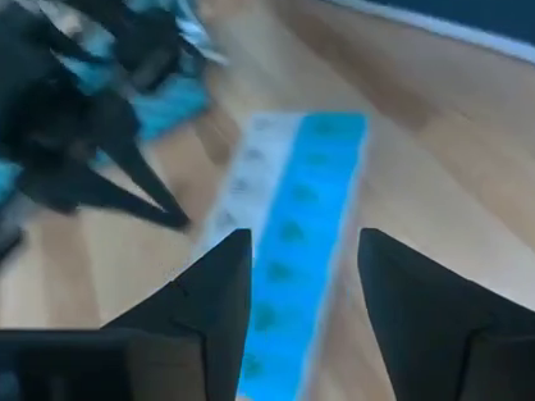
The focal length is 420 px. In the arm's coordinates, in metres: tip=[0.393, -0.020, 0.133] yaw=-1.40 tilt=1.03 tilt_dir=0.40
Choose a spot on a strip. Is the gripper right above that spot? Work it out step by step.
Strip: at (298, 217)
Where the gripper would land: (382, 359)
Offset right in the image ≈ -0.037 m
Offset up in the image ≈ 0.081 m
Image right, in the arm's axes = (cos(yaw), sin(yaw)) = (cos(-1.40), sin(-1.40)) = (0.170, -0.985)
Image up, in the arm's axes = (-sin(yaw), cos(yaw)) = (0.985, 0.170)
Move = offset right · image right + offset up · image up = -0.037 · (0.170, -0.985) + 0.081 · (0.985, 0.170) = (0.073, 0.050) m
Goal = tip + move = (0.393, -0.020) + (0.073, 0.050) = (0.466, 0.030) m
Length of the move = √(0.073² + 0.050²) = 0.088 m
Lined up (within 0.02 m)? 0.088 ≥ 0.02, so no
